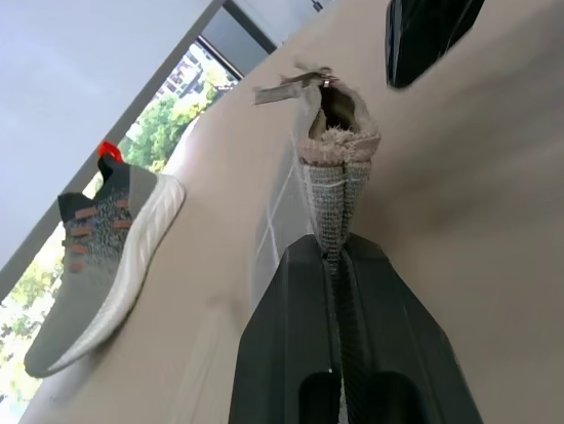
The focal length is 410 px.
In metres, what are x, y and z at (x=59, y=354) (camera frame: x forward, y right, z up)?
(0.330, -0.182, -0.117)

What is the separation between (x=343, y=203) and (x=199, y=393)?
0.540 feet

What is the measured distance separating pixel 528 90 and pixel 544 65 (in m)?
0.01

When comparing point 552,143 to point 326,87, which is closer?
point 326,87

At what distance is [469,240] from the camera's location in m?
0.13

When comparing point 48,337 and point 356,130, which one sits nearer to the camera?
point 356,130

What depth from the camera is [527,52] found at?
16.6 centimetres

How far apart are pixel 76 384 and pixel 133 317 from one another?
0.266 feet

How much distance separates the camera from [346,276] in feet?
0.25

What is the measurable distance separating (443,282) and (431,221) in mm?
28

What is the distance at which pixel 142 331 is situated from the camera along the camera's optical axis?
0.31 metres

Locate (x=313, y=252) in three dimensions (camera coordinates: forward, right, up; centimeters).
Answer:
(8.1, 0.6, -0.8)

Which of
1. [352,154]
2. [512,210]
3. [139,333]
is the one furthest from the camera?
[139,333]

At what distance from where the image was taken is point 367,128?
0.08 m

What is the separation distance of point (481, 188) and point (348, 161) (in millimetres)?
86

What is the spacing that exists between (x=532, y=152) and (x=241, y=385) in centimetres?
12.6

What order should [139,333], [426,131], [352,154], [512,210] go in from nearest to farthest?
1. [352,154]
2. [512,210]
3. [426,131]
4. [139,333]

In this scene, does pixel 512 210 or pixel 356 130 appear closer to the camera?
pixel 356 130

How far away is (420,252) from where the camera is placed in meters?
0.14

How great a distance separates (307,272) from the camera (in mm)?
74

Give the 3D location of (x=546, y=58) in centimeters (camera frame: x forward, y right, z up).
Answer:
(15.6, 10.3, 6.0)

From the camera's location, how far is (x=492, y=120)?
0.516 ft

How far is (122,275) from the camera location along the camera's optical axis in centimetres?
36.3
